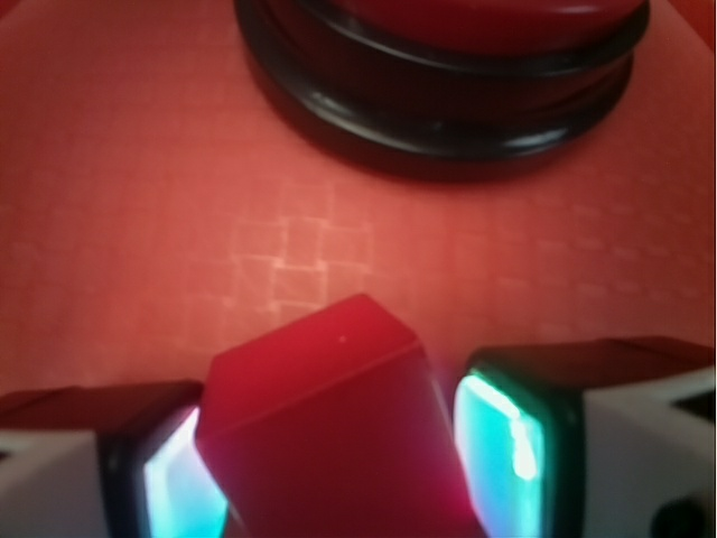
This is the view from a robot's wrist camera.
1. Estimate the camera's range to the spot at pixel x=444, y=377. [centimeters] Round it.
I'd estimate 7cm.
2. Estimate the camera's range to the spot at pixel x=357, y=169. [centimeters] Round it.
I'd estimate 7cm.
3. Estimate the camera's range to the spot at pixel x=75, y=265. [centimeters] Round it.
I'd estimate 7cm.
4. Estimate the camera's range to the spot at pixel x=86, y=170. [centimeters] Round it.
I'd estimate 7cm.
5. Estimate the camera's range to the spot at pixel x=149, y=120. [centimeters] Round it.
I'd estimate 7cm.
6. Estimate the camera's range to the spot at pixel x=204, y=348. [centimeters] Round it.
I'd estimate 7cm.
